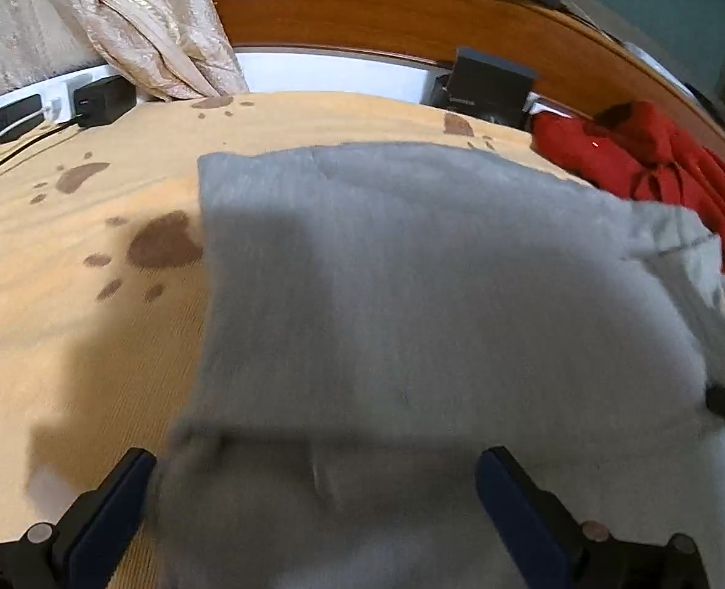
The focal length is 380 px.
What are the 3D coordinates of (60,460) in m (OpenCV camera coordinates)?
(-0.106, 0.056, 0.091)

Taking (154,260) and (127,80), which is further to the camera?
(127,80)

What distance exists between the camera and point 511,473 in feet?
0.283

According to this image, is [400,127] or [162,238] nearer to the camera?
[162,238]

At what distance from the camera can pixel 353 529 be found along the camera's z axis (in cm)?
9.5

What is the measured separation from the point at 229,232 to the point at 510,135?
32.0 centimetres

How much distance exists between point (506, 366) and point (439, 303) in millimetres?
40

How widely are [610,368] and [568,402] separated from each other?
0.043 metres

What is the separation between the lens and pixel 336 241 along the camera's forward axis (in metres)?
0.180

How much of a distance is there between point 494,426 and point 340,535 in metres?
0.067

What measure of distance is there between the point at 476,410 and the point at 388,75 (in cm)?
35.4

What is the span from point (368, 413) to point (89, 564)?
9.2 centimetres

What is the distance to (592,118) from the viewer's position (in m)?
0.367

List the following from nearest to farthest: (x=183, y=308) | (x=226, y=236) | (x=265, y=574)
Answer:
(x=265, y=574), (x=183, y=308), (x=226, y=236)

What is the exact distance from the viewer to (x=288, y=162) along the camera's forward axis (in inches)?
8.64

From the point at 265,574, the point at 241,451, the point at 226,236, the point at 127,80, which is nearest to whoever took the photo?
the point at 265,574

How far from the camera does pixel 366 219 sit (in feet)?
0.642

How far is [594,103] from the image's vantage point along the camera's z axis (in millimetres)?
350

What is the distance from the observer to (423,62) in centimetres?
33.9

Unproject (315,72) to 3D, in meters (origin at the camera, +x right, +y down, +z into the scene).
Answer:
(-0.041, -0.235, 0.346)

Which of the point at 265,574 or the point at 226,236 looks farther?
the point at 226,236

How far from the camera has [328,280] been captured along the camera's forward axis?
160 mm

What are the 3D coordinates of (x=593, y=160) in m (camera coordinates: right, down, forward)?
(0.233, -0.138, 0.310)
